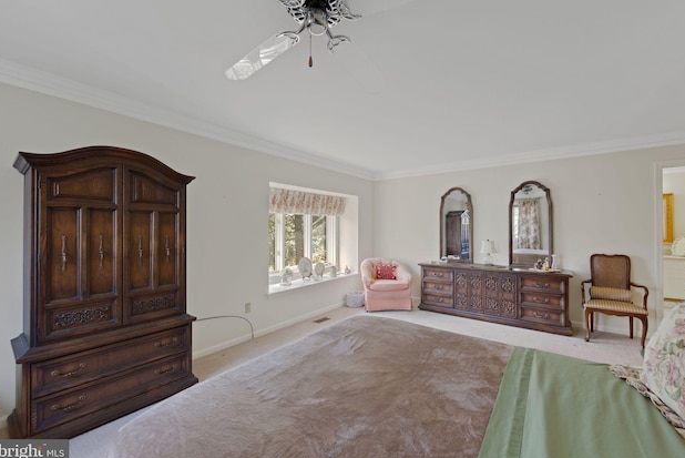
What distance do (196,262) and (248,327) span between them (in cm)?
106

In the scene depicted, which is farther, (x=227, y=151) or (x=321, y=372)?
(x=227, y=151)

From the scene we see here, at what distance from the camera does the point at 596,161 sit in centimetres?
380

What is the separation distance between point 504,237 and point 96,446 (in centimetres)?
497

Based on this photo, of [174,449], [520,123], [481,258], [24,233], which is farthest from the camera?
[481,258]

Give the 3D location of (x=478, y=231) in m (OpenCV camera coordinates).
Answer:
(2.21, 0.04, 4.71)

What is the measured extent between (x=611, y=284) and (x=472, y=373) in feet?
11.9

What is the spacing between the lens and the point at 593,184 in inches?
151

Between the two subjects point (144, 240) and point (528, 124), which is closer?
point (144, 240)

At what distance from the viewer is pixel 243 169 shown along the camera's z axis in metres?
3.52

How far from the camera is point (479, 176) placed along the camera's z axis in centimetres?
468

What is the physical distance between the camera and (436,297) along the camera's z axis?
15.4 feet

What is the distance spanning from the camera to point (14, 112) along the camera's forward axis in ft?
6.90

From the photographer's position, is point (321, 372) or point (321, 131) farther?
point (321, 131)

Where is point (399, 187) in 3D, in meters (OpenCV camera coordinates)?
(1.09, -0.78, 5.54)

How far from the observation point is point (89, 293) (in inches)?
80.7

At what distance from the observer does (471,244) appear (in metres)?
4.75

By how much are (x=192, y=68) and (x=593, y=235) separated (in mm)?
4907

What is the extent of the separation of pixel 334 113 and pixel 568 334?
12.6 feet

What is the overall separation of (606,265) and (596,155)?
144cm

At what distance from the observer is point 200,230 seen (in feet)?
10.2

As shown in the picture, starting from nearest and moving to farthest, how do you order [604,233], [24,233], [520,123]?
1. [24,233]
2. [520,123]
3. [604,233]

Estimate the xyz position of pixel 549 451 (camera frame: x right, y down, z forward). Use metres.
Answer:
(0.58, 0.63, 0.81)
